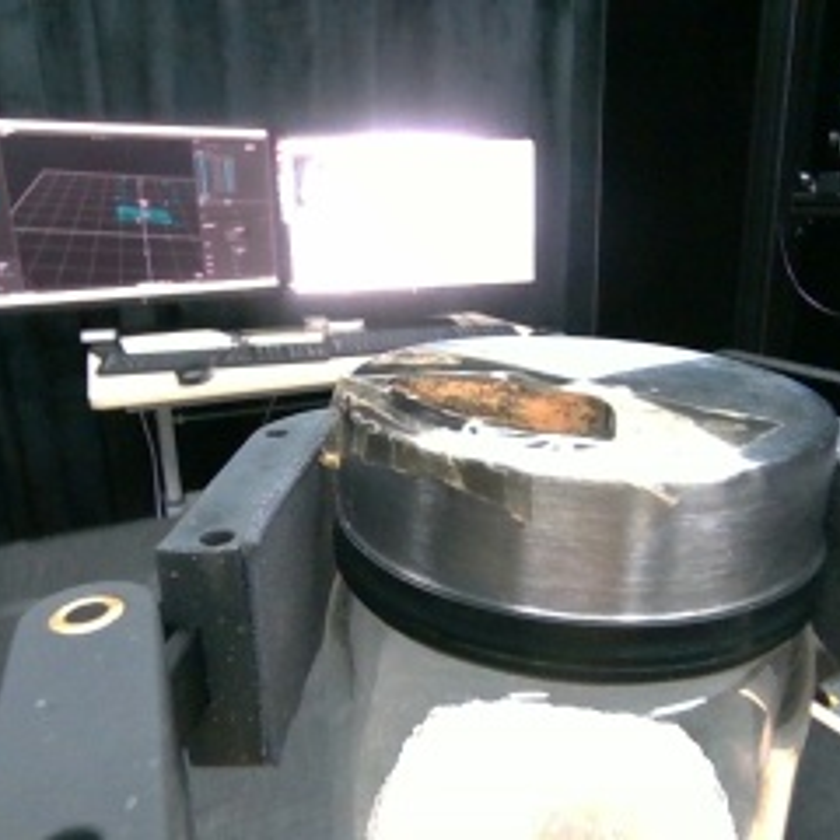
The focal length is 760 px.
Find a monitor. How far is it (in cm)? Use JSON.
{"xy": [113, 211], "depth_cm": 170.1}
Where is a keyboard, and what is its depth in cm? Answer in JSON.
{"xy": [355, 341], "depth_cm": 181.5}
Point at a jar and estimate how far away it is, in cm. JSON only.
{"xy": [558, 635], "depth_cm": 7.0}
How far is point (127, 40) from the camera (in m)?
1.81
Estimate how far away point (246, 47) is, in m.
1.93
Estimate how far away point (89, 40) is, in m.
1.77
